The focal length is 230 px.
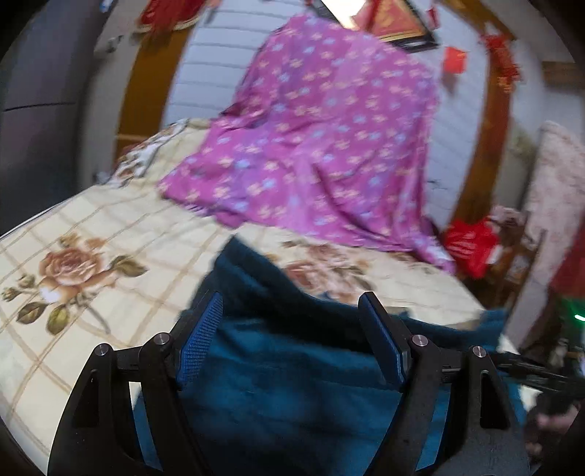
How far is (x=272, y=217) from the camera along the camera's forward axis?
0.742 metres

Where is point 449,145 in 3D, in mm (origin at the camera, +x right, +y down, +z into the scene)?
(969, -566, 1025)

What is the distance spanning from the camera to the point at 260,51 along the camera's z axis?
745 millimetres

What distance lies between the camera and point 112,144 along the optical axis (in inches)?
37.74

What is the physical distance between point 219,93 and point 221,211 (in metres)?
0.714

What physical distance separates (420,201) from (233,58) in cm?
116.6

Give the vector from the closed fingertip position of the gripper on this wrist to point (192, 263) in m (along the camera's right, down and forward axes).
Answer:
(-0.190, 0.011, 0.286)

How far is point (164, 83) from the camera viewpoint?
0.843 meters

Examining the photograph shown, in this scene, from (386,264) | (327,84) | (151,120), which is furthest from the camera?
(151,120)

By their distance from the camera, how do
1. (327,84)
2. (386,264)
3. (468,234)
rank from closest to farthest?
(386,264), (327,84), (468,234)

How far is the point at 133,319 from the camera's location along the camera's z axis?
9.77 inches

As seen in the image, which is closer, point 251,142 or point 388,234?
point 251,142

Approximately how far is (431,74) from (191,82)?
1.243 metres

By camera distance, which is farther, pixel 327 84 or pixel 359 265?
pixel 327 84

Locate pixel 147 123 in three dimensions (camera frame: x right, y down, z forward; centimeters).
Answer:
(-76.7, -62.6, 92.3)

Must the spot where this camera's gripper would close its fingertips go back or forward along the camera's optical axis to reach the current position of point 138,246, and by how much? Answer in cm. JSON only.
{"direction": "forward", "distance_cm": 26.3}

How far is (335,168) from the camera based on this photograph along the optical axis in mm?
923

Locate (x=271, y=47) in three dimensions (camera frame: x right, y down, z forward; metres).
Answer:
(-0.076, -0.841, 0.724)

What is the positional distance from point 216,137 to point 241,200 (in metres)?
0.280

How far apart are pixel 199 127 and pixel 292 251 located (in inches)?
28.72

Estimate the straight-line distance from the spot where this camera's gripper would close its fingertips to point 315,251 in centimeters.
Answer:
50.7

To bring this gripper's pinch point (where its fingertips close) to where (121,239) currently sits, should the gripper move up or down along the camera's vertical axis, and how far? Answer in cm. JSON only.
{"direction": "up", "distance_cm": 3.6}

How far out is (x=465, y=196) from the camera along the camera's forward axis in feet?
3.688

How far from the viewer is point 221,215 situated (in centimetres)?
63.0

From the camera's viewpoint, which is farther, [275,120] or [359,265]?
[275,120]

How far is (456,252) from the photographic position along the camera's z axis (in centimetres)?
108.4

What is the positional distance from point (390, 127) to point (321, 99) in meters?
0.339
